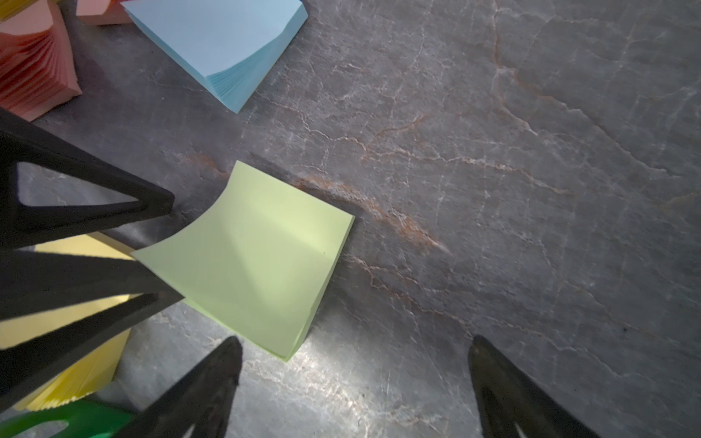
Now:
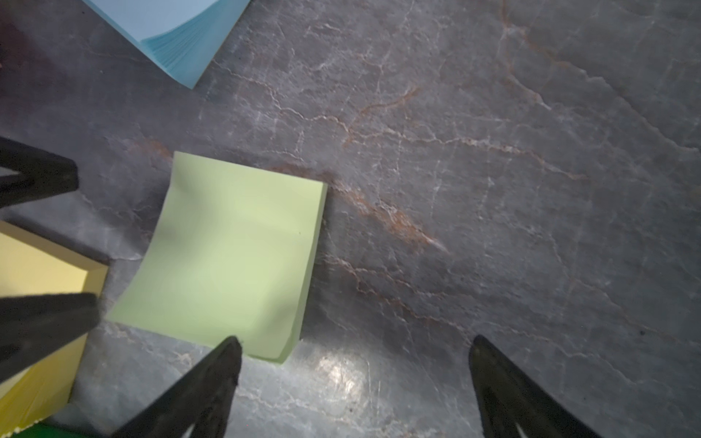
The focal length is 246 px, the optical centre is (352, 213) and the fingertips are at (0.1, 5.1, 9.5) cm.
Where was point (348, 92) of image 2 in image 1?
[366, 118]
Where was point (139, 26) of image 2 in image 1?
[205, 65]
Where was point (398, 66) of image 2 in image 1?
[408, 98]
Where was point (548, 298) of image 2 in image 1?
[539, 297]
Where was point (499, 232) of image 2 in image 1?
[495, 237]
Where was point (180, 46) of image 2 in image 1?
[233, 81]
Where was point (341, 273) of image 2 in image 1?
[357, 270]
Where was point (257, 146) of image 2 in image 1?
[289, 161]
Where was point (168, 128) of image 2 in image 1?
[215, 145]
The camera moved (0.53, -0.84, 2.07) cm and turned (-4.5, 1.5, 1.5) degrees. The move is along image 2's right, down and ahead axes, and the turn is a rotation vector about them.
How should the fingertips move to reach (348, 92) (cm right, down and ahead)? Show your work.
Same point in image 1: (366, 118)
Lens distortion: small
Without the rotation = (366, 118) rotated by (4.5, -1.5, -1.5) degrees = (357, 95)
Disparity in x = 357 - 348 = 9 px, too small to triangulate
Estimated depth: about 12.4 cm
Right of the camera: about -0.2 cm
Down from the camera: about -5.7 cm
From the fingertips = (right, down, depth) - fingertips = (-0.2, -5.7, 12.4) - (0.1, 5.1, 9.5) = (-0.3, -10.8, 2.9) cm
If I closed now, would that point be between the fingertips? no
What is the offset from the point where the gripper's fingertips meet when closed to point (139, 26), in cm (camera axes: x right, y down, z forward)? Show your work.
Same point in image 1: (205, 65)
Lens distortion: small
Without the rotation = (205, 65) rotated by (4.5, -1.5, -1.5) degrees = (184, 39)
Disparity in x = 184 - 139 = 45 px
Pixels from centre = 184 - 352 = -168 px
Depth = (focal length * move right - pixels from centre * move ahead) / disparity = (246 * 0.53 - (-168) * 2.07) / 45 = (130.38 - (-347.76)) / 45 = 478.14 / 45 = 10.6 cm
Right of the camera: about -9.2 cm
Down from the camera: about -7.5 cm
From the fingertips = (right, down, depth) - fingertips = (-9.2, -7.5, 10.6) - (0.1, 5.1, 9.5) = (-9.3, -12.6, 1.1) cm
If I closed now, would that point be between the fingertips? no
